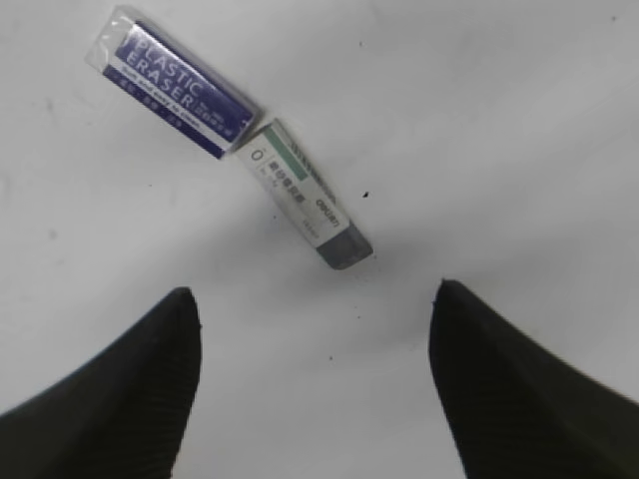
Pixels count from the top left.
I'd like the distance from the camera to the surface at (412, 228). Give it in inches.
That's 7.4 inches.
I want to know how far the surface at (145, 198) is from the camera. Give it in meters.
The depth is 0.181 meters.
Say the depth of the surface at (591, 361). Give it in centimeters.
It's roughly 22.2 centimeters from the lens.
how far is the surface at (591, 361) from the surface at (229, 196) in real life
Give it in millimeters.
Somewhere around 176 millimeters.
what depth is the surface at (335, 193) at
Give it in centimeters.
Its depth is about 18.1 centimeters.
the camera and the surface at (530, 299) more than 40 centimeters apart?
no
